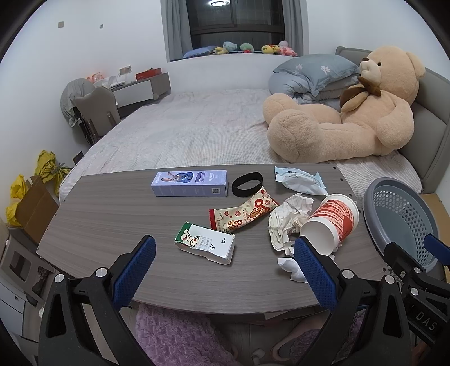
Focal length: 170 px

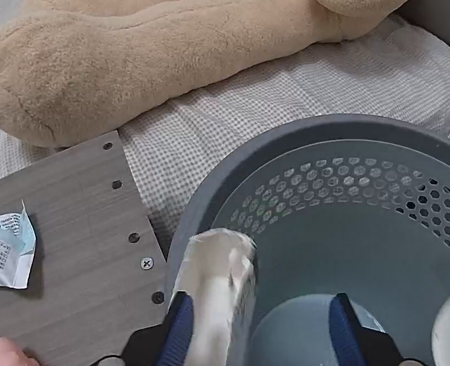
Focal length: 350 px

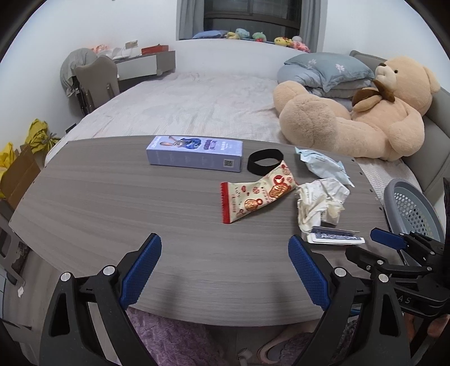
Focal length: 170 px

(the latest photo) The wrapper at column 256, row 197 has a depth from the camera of 204 mm.
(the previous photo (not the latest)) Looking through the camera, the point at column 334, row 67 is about 557 mm away.
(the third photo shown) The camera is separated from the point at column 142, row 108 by 703 mm.
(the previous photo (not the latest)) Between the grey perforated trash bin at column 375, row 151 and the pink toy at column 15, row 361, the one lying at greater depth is the grey perforated trash bin.
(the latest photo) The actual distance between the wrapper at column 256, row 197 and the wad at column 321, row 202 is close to 81 mm.
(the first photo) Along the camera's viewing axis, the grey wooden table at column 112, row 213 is 314 mm out.
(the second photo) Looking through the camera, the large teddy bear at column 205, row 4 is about 455 mm away.
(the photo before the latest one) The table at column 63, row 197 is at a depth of 247 mm.
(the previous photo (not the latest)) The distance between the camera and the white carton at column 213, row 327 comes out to 115 mm.
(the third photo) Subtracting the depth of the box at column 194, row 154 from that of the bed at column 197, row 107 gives 459 mm.
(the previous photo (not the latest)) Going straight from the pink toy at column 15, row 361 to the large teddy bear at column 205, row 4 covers 475 mm.
